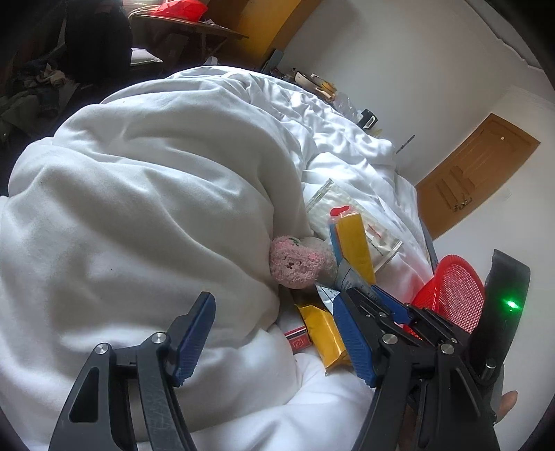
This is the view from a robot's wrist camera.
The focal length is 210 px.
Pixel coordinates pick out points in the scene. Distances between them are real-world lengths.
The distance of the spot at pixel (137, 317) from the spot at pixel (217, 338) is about 0.055 m.
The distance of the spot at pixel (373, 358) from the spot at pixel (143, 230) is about 0.130 m.
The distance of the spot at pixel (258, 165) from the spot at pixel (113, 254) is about 0.165 m.
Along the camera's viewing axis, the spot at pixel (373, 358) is 0.065 m out.
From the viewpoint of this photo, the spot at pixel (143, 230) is 0.107 m away.
